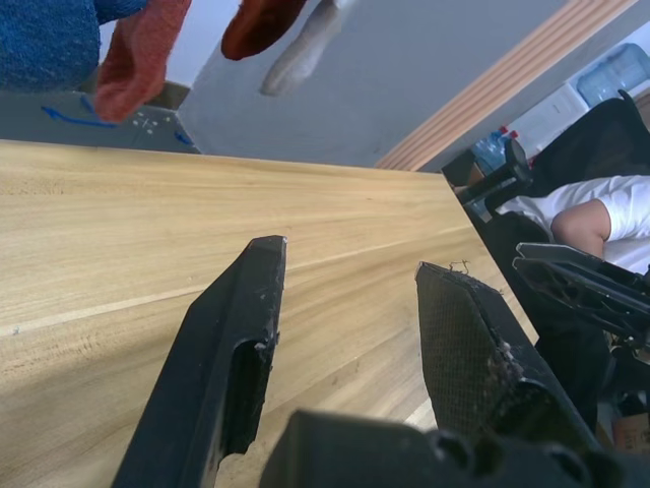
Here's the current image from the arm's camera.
the surface at (237, 435) or the surface at (391, 332) nearer to camera
1) the surface at (391, 332)
2) the surface at (237, 435)
2)

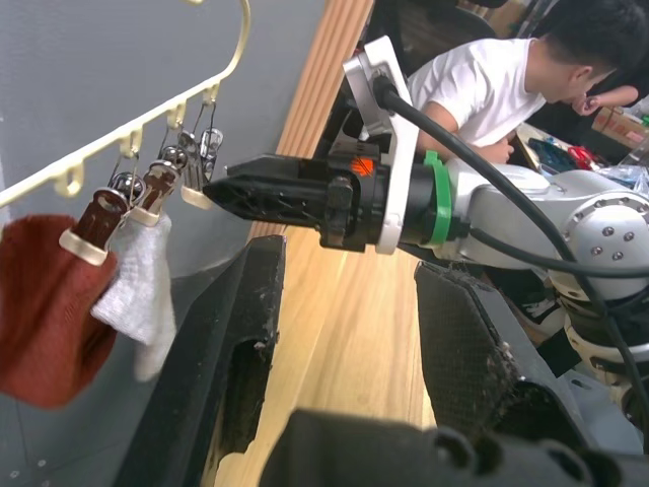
the surface at (390, 60) or the surface at (439, 168) nearer to camera
1) the surface at (390, 60)
2) the surface at (439, 168)
1)

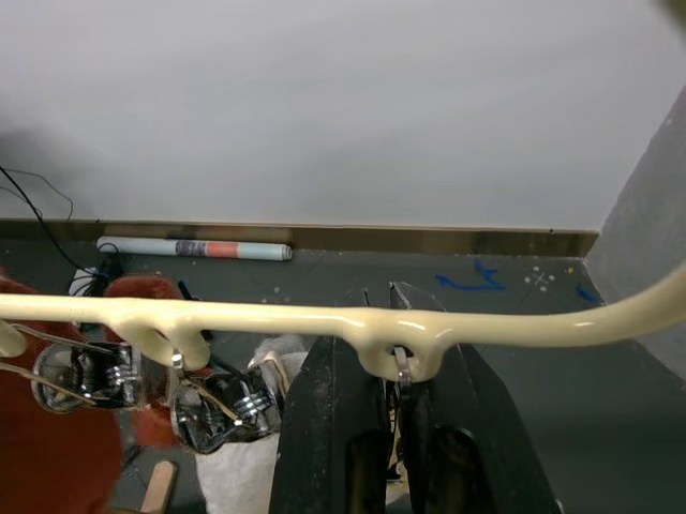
the surface at (632, 171) or the surface at (669, 307) nearer to camera
1) the surface at (632, 171)
2) the surface at (669, 307)
2)

